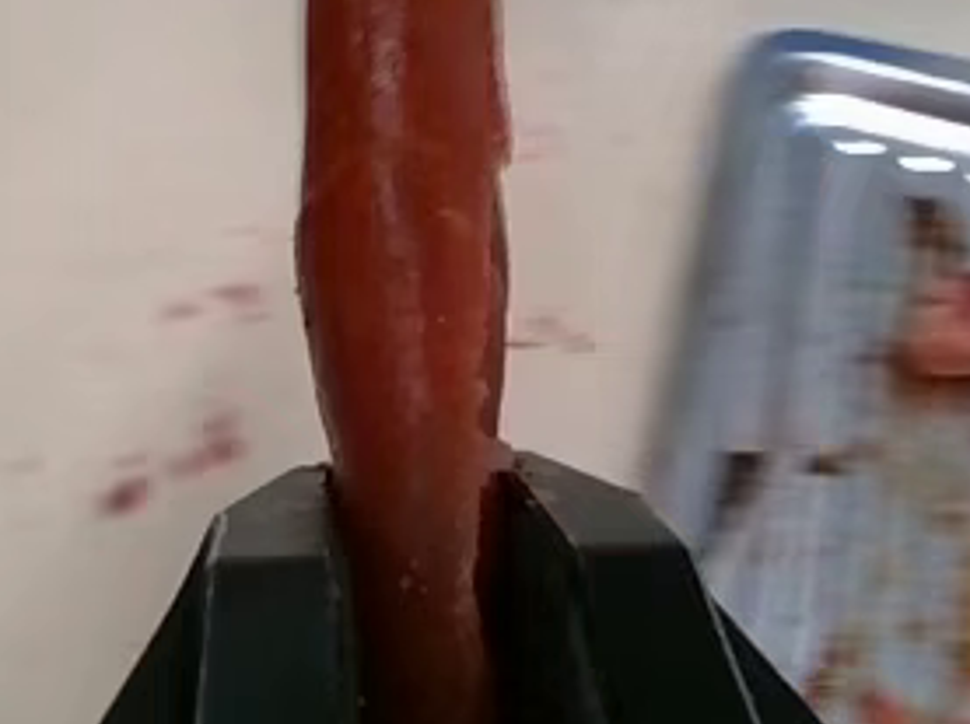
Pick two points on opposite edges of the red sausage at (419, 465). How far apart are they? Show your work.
Actual size ≈ 1.1 cm
Opposite edges: (334, 468), (509, 462)
Size in pixels = √((509 - 334)² + (468 - 462)²) = 175 px
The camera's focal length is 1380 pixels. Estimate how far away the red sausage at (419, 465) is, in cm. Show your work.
Distance = focal length · actual size / size in pixels = 1380 · 1.1 / 175 = 8.7 cm
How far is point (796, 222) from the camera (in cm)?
24.0
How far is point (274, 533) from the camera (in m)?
0.079
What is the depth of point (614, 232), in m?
0.242
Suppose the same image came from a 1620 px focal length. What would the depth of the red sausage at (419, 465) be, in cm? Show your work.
Distance = focal length · actual size / size in pixels = 1620 · 1.1 / 175 = 10.2 cm
